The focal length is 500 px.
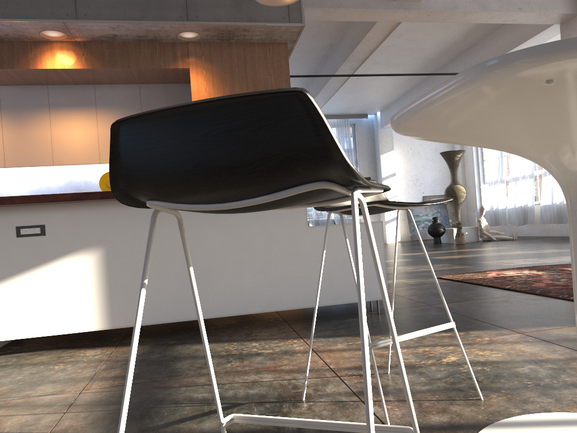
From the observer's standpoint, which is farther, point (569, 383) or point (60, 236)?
point (60, 236)

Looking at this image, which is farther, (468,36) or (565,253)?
(468,36)

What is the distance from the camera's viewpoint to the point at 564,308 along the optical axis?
10.7ft

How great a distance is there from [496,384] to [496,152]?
43.3ft

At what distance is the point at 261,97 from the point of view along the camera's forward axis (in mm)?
630

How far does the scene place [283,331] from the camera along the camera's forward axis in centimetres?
318

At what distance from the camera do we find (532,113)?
3.50ft

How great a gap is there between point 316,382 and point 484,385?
665 millimetres

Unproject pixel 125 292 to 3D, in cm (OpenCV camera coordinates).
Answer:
(-116, 41, 314)

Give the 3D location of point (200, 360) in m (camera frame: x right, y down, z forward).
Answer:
(-0.57, 0.69, 2.61)

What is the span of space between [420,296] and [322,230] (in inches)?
51.5

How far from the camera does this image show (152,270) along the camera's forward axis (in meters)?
3.18

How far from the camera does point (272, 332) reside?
3192 mm

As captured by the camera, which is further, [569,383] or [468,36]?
[468,36]

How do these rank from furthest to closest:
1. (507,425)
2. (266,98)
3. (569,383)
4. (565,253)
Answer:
(565,253) → (569,383) → (507,425) → (266,98)

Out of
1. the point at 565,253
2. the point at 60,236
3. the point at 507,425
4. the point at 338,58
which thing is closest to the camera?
the point at 507,425

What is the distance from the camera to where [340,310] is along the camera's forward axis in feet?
12.6

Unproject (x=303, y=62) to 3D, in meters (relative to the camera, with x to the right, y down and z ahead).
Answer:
(-0.12, -3.31, 10.05)

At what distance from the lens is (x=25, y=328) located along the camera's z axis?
302 cm

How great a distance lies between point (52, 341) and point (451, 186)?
35.8 feet

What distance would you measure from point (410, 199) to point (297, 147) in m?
15.5

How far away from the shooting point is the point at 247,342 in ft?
9.68

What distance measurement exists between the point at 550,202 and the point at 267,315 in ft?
32.8
